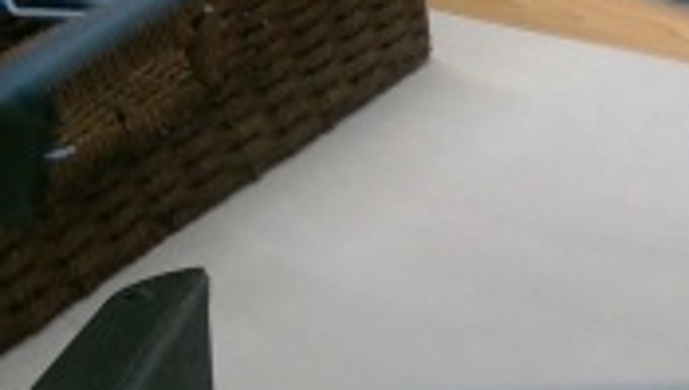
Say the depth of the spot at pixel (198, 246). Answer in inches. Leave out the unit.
15.5
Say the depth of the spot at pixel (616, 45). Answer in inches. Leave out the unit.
19.9
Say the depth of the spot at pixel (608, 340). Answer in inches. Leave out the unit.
11.8
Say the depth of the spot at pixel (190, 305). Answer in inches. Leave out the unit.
3.5
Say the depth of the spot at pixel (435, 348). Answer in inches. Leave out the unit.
12.4
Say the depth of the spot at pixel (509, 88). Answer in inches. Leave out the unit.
17.7
